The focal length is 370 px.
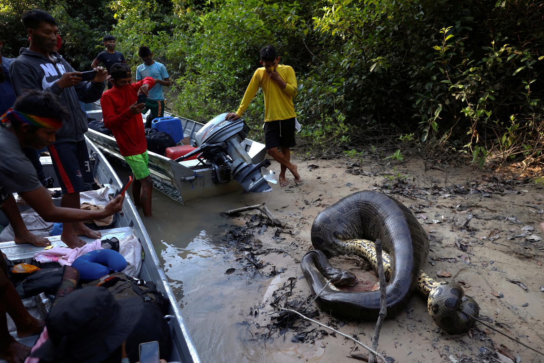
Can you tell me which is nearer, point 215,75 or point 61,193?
point 61,193

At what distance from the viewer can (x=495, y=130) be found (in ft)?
21.7

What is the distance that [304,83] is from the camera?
883cm

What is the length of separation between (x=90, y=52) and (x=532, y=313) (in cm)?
2145

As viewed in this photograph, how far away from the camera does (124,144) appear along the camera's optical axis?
16.1 feet

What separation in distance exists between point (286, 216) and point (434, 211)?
6.89 ft

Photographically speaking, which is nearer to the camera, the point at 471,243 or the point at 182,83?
the point at 471,243

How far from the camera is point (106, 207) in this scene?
8.21 feet

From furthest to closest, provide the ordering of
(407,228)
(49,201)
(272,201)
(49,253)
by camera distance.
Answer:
(272,201) > (407,228) > (49,253) > (49,201)

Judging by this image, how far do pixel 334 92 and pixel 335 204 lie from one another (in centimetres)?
373

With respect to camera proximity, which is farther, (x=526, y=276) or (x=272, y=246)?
(x=272, y=246)

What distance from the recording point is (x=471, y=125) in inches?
263

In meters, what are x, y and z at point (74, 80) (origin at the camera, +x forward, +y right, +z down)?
(3.46, -1.84, -0.94)

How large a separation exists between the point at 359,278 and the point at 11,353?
10.5 ft

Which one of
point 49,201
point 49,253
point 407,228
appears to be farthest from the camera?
point 407,228

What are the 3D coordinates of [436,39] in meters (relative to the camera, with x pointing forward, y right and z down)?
(6.67, 2.95, -2.54)

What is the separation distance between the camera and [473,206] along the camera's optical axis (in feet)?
17.2

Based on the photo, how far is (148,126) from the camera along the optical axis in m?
7.91

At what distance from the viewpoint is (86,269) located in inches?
117

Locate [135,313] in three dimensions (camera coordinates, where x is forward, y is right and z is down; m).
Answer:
(1.88, -0.69, 0.67)

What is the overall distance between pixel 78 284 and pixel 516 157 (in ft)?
21.7

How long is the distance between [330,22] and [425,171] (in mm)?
3534

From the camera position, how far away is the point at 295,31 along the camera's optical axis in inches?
385
